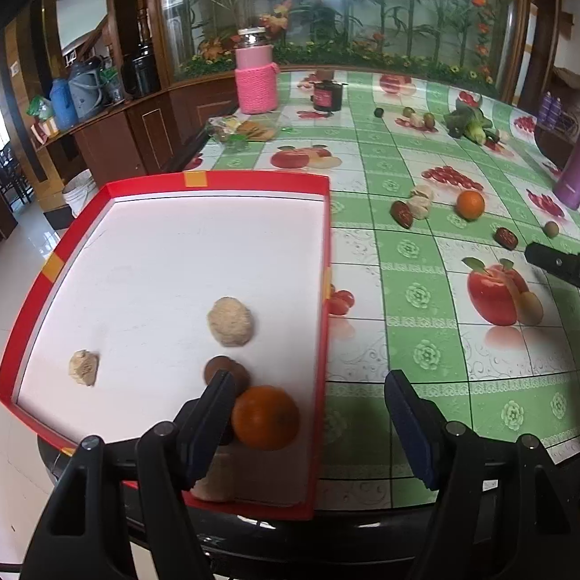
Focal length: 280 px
**Give your best guess for how wide the beige ball is.
[A] 31 millimeters
[B] 16 millimeters**
[A] 31 millimeters

**For this image, determine the depth of the pink knitted jar.
[A] 762 millimeters
[B] 359 millimeters**
[B] 359 millimeters

**Report the point-to-point distance between the beige ball seen at (230, 321) and the red-rimmed white tray seen at (268, 181).
[A] 731 millimeters
[B] 437 millimeters
[C] 261 millimeters
[D] 156 millimeters**
[D] 156 millimeters

